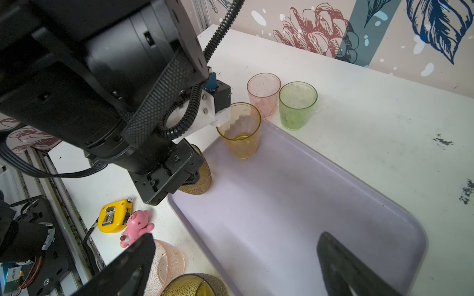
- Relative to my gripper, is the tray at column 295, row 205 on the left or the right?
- Pretty sure it's right.
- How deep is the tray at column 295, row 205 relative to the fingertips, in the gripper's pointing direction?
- Around 6.4 inches to go.
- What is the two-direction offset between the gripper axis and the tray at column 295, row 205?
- It's 4.4 inches to the right and 5.6 inches down.
